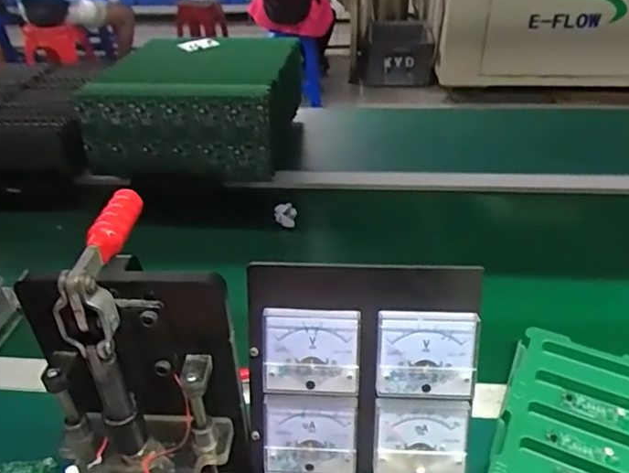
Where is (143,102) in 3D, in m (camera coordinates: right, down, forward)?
(-0.263, -0.207, 0.814)

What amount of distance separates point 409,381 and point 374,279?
2.81 inches

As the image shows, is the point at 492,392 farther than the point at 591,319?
No

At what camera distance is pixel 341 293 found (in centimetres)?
35.1

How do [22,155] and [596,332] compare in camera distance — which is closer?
[596,332]

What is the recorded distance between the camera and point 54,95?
102.9 cm

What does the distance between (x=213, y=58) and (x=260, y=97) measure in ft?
0.905

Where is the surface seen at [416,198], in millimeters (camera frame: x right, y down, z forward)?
(167, -63, 873)

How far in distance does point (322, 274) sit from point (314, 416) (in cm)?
10.2

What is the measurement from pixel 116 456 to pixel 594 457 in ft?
1.282

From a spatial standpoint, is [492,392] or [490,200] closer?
[492,392]

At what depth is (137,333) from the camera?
1.007ft

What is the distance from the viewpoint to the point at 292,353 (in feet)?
1.169

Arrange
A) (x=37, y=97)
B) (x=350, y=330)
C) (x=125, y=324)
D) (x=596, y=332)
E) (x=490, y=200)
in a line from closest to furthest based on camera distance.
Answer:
(x=125, y=324) < (x=350, y=330) < (x=596, y=332) < (x=490, y=200) < (x=37, y=97)

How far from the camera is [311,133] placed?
3.420 ft

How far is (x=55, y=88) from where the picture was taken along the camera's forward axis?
106.7cm

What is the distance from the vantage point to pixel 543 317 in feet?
2.108

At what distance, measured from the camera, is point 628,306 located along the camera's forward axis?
64.4cm

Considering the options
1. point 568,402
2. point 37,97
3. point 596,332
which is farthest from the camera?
point 37,97

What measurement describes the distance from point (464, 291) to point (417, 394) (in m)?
0.076

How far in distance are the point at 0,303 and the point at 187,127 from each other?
37.0cm

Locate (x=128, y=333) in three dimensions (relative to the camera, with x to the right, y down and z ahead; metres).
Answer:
(-0.108, 0.056, 0.306)

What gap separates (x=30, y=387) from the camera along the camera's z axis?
551 millimetres
